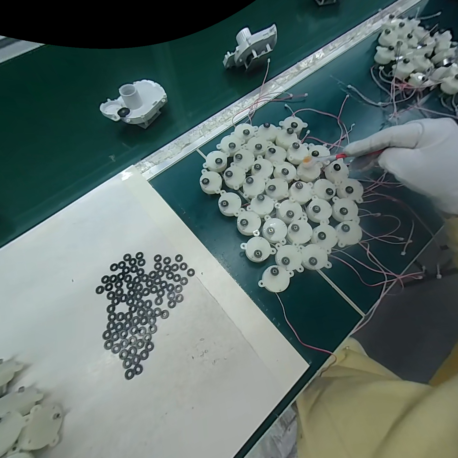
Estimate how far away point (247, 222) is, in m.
0.270
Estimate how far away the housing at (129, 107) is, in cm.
34.9
